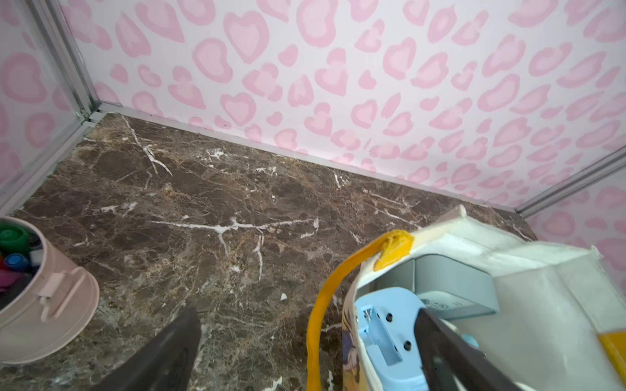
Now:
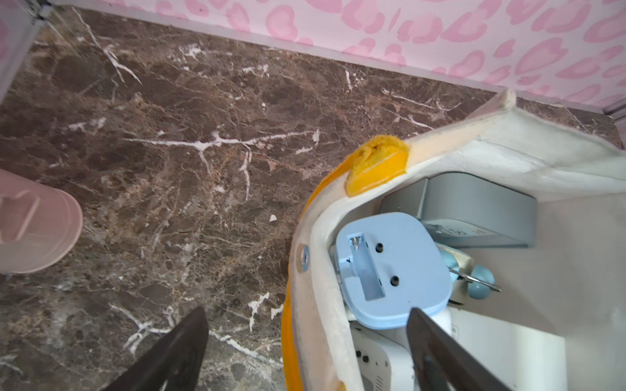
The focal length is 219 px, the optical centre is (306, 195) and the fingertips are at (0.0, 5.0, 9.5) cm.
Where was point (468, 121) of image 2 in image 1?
[443, 222]
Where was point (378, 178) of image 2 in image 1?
[394, 258]
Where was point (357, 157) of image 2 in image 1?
[383, 242]
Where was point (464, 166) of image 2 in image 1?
[440, 250]
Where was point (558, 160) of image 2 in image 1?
[496, 247]
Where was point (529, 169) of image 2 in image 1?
[481, 252]
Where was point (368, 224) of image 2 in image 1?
[376, 297]
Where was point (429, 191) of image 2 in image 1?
[417, 269]
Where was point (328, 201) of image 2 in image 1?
[361, 275]
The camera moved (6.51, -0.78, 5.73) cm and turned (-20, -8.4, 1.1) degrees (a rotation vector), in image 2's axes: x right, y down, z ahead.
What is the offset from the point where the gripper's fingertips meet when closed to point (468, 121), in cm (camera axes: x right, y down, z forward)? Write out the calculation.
Match in image 1: (443, 222)
Lens distortion: small
With the camera's turn undone = (443, 222) rotated by (20, 8.4, -1.1) degrees = (496, 140)
Parallax in x = 496 - 468 = 28 px
Pixels from centre = 496 - 306 = 190 px
Depth = (focal length × move right - pixels from centre × move ahead) / parallax = (219 × 6.51 - 190 × 5.73) / 28 = (1425.69 - 1088.7) / 28 = 336.99 / 28 = 12.0 cm
Right of the camera ≈ 8.9 cm
Down from the camera ≈ -3.8 cm
From the fingertips = (right, down, depth) - fingertips = (8.9, -3.8, 12.0) - (0.0, 5.0, 9.5) = (8.9, -8.8, 2.5) cm
If I closed now, would that point be between the fingertips? no
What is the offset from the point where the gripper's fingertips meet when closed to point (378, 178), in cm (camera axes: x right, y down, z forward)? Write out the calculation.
Match in image 1: (394, 258)
Lens distortion: small
With the camera's turn undone = (394, 258) rotated by (20, 8.4, -1.1) degrees = (430, 179)
Parallax in x = 430 - 378 = 52 px
Pixels from centre = 430 - 306 = 124 px
Depth = (focal length × move right - pixels from centre × move ahead) / parallax = (219 × 6.51 - 124 × 5.73) / 52 = (1425.69 - 710.52) / 52 = 715.17 / 52 = 13.8 cm
Right of the camera = (x - centre x) × depth / focal length = (378 - 306) × 13.8 / 219 = 4.5 cm
Down from the camera = (y - centre y) × depth / focal length = (178 - 195) × 13.8 / 219 = -1.1 cm
From the fingertips = (right, down, depth) - fingertips = (4.5, -1.1, 13.8) - (0.0, 5.0, 9.5) = (4.5, -6.1, 4.3) cm
If I closed now, would that point be between the fingertips? no
